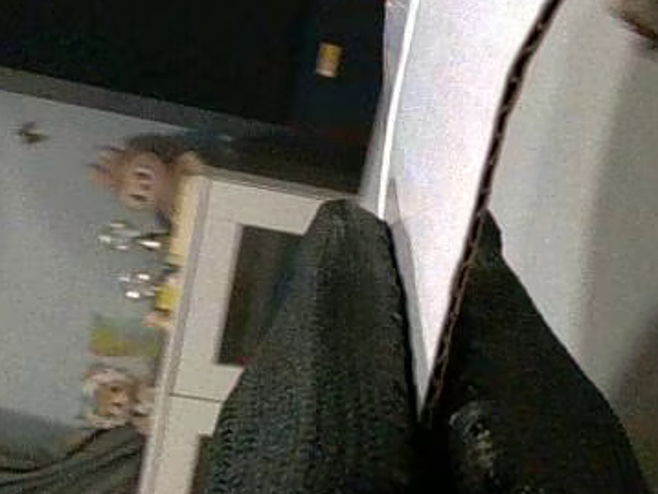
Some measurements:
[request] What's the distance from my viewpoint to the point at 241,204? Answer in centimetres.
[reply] Relative to the camera, the point at 241,204 sits at a depth of 102.6 centimetres.
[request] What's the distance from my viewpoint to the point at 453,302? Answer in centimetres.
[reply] Relative to the camera, the point at 453,302 sits at a depth of 6.5 centimetres.
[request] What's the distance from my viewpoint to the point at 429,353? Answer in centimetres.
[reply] Relative to the camera, the point at 429,353 sits at a depth of 6.7 centimetres.
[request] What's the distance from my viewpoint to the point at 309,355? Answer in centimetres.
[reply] Relative to the camera, the point at 309,355 sits at a depth of 6.5 centimetres.
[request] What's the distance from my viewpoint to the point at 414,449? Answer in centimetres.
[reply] Relative to the camera, the point at 414,449 sits at a depth of 6.3 centimetres.
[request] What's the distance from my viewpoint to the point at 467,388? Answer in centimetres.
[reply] Relative to the camera, the point at 467,388 sits at a depth of 6.4 centimetres.
